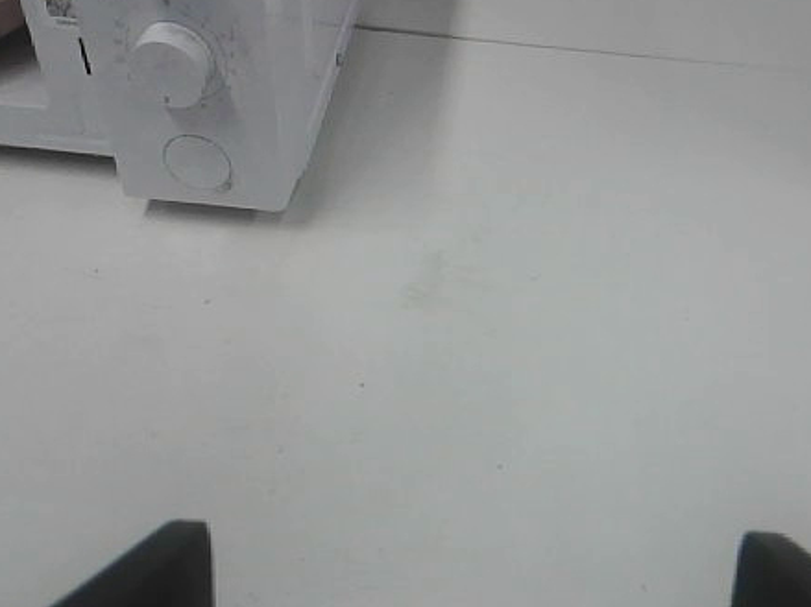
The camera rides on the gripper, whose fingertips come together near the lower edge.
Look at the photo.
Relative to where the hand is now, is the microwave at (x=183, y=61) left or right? Left, that's it.
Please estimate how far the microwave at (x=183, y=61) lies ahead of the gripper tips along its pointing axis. That'd be 14.2 inches.
